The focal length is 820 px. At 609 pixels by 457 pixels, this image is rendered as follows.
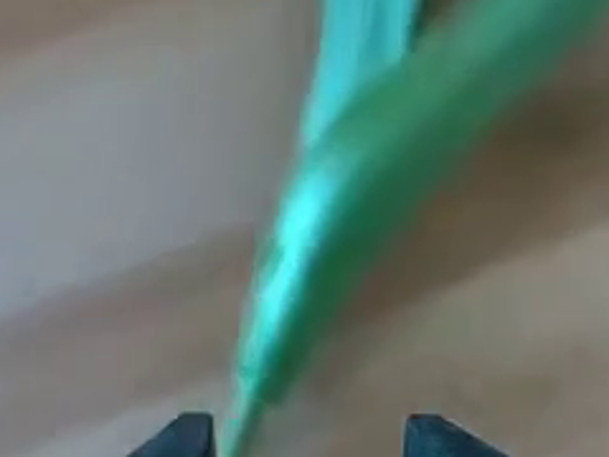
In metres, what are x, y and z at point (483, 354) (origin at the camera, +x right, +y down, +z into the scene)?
(0.028, 0.020, 0.129)

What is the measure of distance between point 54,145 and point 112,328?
30mm

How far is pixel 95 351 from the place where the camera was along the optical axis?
128 millimetres

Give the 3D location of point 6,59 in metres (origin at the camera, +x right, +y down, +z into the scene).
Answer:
(-0.047, -0.027, 0.131)

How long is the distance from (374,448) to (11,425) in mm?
58

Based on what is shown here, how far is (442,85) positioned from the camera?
11.9 cm

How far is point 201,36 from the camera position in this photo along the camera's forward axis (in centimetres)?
13.1

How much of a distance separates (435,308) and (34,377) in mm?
65

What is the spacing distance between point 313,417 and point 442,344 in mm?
23

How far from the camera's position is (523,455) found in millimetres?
128

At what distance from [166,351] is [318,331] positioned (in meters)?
0.03

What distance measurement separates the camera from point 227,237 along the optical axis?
12.9 cm

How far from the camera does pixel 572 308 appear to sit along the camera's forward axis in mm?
129

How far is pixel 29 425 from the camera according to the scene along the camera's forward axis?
0.13 m

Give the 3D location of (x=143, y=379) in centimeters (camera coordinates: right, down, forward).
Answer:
(-2.6, 2.4, 12.8)

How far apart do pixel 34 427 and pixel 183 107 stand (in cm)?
5.6

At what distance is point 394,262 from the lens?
0.424 feet

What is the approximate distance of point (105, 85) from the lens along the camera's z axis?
0.428 feet
